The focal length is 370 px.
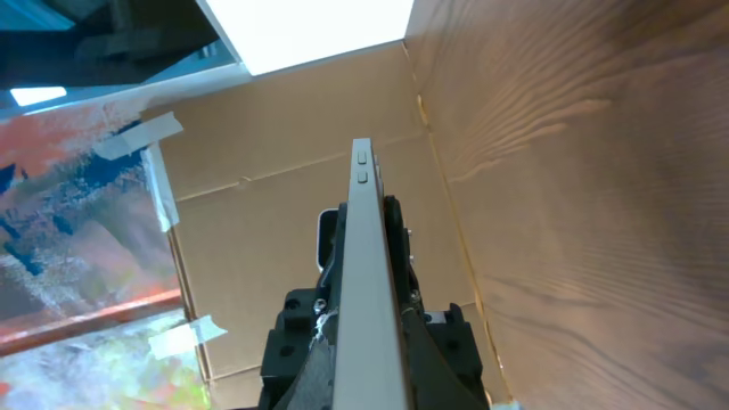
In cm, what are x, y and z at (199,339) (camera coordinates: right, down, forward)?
(-33.9, 28.8, 77.3)

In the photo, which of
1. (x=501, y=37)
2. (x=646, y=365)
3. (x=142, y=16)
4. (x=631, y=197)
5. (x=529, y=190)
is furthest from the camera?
(x=142, y=16)

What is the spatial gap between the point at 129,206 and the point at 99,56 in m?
0.31

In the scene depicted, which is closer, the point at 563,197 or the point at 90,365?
the point at 563,197

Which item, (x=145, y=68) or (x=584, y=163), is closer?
(x=584, y=163)

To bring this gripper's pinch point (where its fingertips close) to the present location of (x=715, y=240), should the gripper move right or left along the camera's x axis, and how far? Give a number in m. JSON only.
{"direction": "right", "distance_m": 0.230}

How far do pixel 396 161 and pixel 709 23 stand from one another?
23.64 inches

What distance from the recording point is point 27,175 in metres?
0.79

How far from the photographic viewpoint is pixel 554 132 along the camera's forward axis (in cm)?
37.4

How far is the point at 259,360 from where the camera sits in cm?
76.9

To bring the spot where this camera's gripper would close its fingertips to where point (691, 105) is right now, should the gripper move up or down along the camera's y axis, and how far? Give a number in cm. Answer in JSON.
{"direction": "up", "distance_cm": 9.6}

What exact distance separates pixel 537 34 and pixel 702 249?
0.760ft

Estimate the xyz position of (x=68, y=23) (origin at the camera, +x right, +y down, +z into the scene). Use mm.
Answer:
(-490, -302, 615)

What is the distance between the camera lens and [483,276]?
2.341 feet

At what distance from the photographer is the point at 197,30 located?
0.73 metres

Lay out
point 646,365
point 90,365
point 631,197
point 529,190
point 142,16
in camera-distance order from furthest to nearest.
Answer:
point 90,365 → point 142,16 → point 529,190 → point 646,365 → point 631,197

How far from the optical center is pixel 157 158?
799 millimetres

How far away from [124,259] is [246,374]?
0.36m

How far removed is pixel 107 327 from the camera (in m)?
0.78

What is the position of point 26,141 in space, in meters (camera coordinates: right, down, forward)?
(-0.729, -0.134, 0.798)

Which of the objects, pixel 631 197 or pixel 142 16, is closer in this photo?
pixel 631 197

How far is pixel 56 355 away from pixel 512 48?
102.0 centimetres

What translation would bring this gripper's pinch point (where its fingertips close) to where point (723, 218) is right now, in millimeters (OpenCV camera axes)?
(226, -26, 134)

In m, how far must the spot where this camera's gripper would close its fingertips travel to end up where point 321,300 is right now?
0.07

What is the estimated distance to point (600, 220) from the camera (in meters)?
0.34

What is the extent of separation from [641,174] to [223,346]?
0.78 metres

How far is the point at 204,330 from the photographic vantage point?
0.78m
